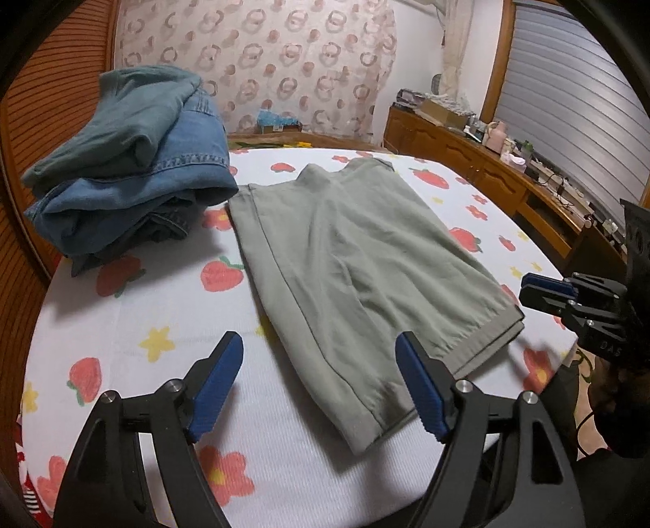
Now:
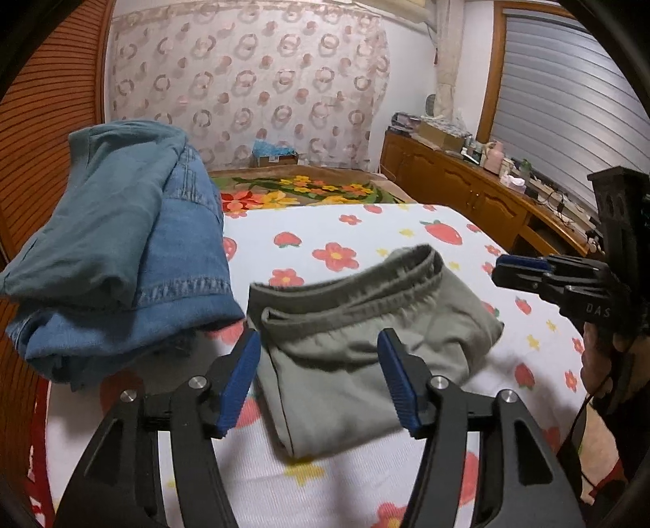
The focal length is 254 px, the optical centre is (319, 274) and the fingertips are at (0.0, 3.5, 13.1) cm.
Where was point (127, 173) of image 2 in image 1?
[153, 95]
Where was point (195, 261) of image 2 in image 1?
[204, 145]
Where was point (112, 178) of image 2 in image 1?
[140, 97]
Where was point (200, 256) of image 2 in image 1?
[208, 143]
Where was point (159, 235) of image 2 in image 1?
[177, 130]
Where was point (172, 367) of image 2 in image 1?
[170, 251]
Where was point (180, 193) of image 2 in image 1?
[196, 108]
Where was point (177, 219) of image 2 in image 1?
[192, 121]
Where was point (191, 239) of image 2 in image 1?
[202, 133]
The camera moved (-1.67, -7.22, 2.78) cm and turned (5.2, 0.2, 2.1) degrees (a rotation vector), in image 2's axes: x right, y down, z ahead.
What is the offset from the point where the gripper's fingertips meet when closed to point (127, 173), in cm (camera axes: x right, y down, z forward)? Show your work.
In image 1: (153, 95)
Lens distortion: too large to triangulate
Depth ≈ 14.2 cm
Right of the camera ≈ -14.8 cm
Down from the camera ≈ -7.8 cm
Offset = (right, down, depth) − fingertips = (-14.8, -7.8, 14.2) − (0.0, 3.5, 13.1) = (-14.8, -11.3, 1.1) cm
Between the fingers? no
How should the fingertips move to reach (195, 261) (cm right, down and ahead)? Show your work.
In image 1: (204, 145)
Lens distortion: too large to triangulate
Depth ≈ 13.9 cm
Right of the camera ≈ -7.4 cm
Down from the camera ≈ -0.8 cm
Offset = (right, down, depth) − fingertips = (-7.4, -0.8, 13.9) − (0.0, 3.5, 13.1) = (-7.4, -4.3, 0.8) cm
Between the fingers? no
